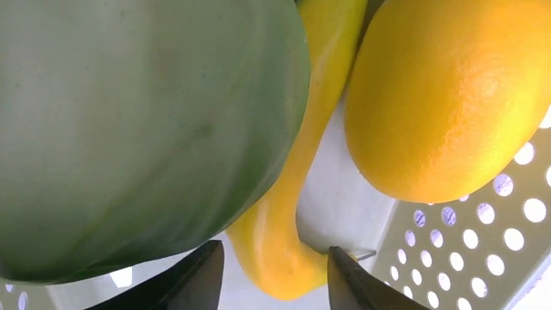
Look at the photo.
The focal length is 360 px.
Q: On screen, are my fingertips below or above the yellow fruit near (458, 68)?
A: below
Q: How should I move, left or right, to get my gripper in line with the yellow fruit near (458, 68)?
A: right
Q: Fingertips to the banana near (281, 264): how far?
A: 1.7 cm
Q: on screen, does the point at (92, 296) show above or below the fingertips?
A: below
